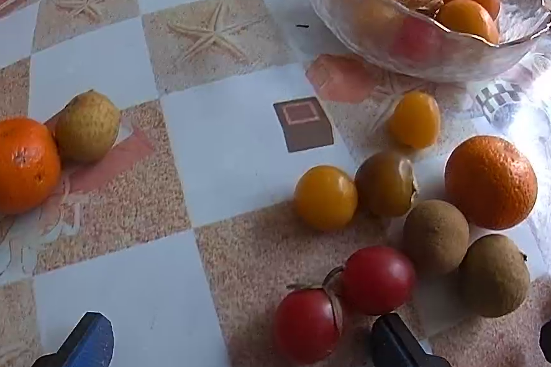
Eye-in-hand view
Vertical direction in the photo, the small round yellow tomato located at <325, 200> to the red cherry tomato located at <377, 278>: down.
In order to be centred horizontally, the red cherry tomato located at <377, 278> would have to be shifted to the left.
